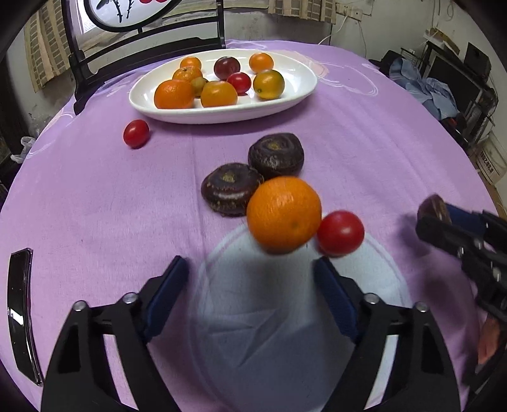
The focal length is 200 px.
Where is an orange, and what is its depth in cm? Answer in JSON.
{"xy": [284, 210], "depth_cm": 9.7}
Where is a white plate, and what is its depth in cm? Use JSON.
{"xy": [300, 79], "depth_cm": 22.8}
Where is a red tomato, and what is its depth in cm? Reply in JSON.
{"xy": [340, 234], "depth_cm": 10.5}
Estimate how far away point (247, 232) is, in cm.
12.9
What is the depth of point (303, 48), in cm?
36.3
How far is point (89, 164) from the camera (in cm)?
16.5
